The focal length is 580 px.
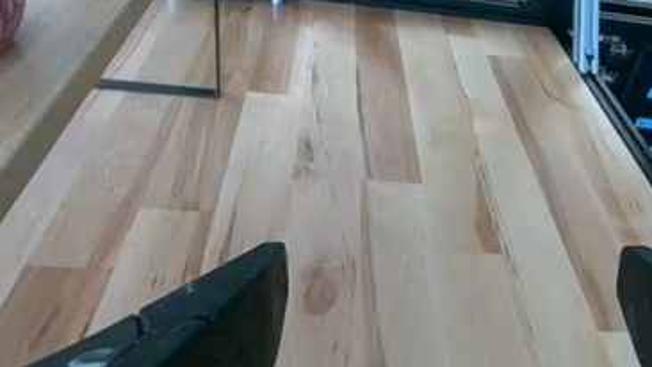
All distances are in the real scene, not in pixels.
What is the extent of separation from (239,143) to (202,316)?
346 millimetres

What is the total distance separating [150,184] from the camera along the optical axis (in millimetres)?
378

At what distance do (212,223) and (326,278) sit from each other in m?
0.078

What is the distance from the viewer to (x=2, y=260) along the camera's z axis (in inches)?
12.69

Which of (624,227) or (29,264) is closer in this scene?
(29,264)

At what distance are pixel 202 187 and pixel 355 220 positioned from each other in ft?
0.324

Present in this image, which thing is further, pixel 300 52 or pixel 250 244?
pixel 300 52

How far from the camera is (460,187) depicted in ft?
1.301

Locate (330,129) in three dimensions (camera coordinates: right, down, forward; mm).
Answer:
(5, -41, 442)

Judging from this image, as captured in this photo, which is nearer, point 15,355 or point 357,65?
point 15,355

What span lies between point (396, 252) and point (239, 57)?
256mm

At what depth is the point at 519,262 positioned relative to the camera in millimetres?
343

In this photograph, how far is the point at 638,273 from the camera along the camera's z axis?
9.4 centimetres

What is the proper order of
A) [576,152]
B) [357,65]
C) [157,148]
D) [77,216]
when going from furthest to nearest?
[357,65], [576,152], [157,148], [77,216]

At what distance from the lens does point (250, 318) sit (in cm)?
9.0

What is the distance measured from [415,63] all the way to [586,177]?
20.0 centimetres

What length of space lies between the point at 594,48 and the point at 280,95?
0.330 metres

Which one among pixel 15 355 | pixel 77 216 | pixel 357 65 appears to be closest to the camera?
pixel 15 355

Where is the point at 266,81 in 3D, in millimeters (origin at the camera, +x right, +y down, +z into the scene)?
(-48, -85, 490)

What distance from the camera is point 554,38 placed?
2.040 feet

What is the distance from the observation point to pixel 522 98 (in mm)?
505

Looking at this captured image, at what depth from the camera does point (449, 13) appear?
639 mm

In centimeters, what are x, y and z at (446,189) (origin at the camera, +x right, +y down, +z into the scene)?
(8.4, 0.4, 39.5)
